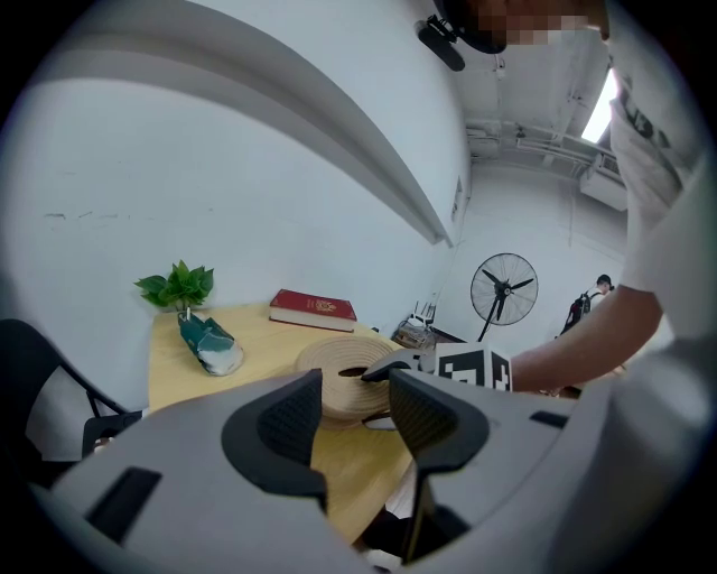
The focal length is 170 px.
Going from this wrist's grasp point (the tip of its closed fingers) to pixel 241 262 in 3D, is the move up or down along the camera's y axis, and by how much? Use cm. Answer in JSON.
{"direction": "up", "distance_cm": 13.1}

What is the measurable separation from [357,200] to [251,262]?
58.1 centimetres

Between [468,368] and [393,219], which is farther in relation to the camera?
[393,219]

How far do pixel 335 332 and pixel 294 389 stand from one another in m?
0.460

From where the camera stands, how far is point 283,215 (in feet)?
1.776

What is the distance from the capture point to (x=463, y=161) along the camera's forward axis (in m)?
1.758

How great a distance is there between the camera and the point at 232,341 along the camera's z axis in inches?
10.21

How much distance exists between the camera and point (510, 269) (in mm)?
1477

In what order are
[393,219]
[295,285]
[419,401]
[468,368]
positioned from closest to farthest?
[419,401] < [468,368] < [295,285] < [393,219]

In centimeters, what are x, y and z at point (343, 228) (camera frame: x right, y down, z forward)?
(-7.0, -28.2, 78.6)

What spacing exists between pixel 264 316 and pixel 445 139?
1825mm

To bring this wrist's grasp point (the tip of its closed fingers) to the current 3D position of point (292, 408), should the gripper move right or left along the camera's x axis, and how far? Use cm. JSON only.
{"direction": "left", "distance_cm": 4.3}

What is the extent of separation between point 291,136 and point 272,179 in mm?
175

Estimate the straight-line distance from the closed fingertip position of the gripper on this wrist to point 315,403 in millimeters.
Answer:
45

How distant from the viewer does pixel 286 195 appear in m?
0.519

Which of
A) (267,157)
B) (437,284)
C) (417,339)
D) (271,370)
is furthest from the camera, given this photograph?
(437,284)

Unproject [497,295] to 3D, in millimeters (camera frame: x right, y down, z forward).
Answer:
(1582, 99, 1588)

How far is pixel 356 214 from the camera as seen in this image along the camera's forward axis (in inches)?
32.41

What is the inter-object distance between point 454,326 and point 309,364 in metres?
3.025

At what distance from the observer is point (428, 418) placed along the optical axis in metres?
0.065

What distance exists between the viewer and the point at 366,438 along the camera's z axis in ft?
0.715

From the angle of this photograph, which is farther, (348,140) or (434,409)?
(348,140)

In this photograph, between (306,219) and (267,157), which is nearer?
(267,157)

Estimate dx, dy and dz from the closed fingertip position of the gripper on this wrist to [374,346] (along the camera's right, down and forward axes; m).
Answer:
(0.027, 0.073, 0.232)

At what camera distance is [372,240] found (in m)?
1.002

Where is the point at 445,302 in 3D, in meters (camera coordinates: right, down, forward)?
(1.513, 0.268, 2.726)

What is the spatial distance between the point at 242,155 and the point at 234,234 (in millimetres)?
242
